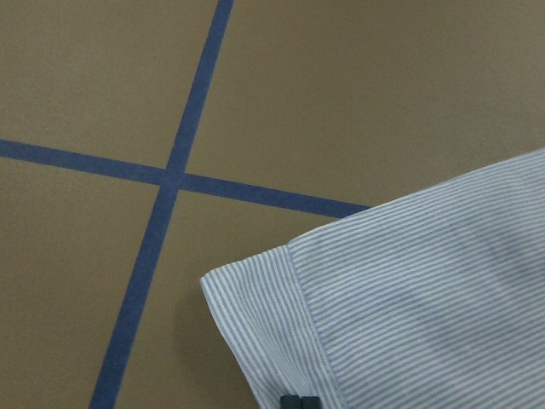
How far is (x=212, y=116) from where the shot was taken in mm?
235

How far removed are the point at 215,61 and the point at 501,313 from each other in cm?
21.7

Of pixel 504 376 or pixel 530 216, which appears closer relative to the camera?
pixel 504 376

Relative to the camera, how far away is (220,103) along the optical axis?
0.786 ft

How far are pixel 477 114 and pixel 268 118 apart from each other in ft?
0.445

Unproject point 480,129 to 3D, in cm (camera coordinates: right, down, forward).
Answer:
(13.1, -4.9, 25.0)

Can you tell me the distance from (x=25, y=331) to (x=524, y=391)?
9.03 inches

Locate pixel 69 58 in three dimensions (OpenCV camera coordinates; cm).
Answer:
(-12.5, -9.1, 24.3)

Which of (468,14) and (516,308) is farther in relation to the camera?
(468,14)

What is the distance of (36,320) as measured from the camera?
18.0 cm

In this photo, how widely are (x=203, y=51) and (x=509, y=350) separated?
0.241 meters

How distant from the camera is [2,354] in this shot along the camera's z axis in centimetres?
17.3

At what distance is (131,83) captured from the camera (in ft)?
0.787

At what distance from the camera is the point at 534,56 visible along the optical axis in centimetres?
28.3

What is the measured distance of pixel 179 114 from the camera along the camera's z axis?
234 millimetres

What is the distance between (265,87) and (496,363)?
0.196 meters

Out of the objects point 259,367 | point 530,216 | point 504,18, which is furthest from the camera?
point 504,18

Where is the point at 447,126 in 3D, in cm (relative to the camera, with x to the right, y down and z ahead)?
(11.0, -5.0, 24.9)

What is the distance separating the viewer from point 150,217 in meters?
0.205

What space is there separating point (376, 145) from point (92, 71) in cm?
17.8

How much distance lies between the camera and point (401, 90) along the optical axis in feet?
0.844

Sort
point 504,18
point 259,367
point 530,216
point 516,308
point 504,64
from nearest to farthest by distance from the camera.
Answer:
point 259,367 → point 516,308 → point 530,216 → point 504,64 → point 504,18
